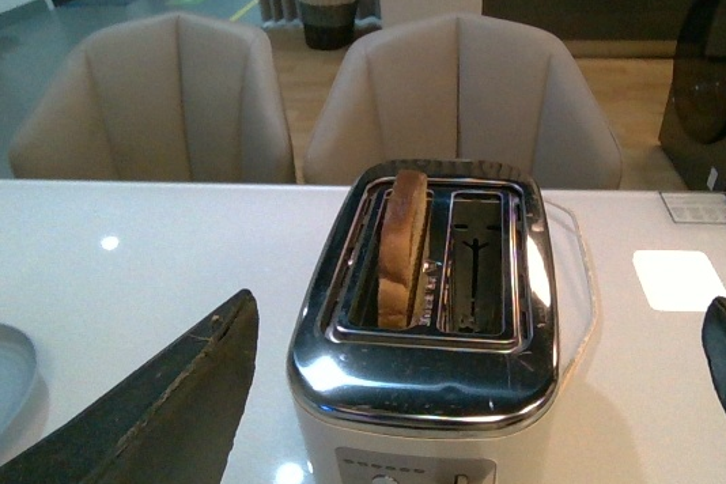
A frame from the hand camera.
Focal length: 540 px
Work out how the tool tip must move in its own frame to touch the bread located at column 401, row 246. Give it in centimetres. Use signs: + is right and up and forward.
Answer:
(-2.7, -11.1, 17.5)
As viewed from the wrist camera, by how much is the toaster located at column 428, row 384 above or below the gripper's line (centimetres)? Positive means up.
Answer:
-14.4
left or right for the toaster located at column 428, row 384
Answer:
left
